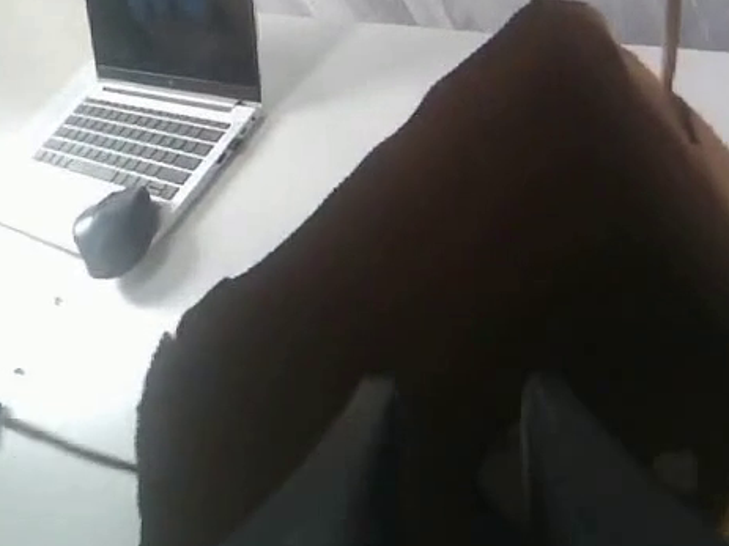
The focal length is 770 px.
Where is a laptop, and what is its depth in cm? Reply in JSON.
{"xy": [170, 103], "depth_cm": 85.5}
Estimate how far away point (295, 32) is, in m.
0.86
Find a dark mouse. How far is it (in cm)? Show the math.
Pixel: (115, 232)
Edges: (81, 255), (158, 208)
Size in the image = √((158 − 81)² + (255 − 208)²) = 90 px
Physical size ≈ 7.9 cm
Depth = focal length × physical size ÷ size in the image = 770 × 7.9 ÷ 90 = 67.6 cm
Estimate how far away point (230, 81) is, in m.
0.81
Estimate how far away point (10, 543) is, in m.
0.55
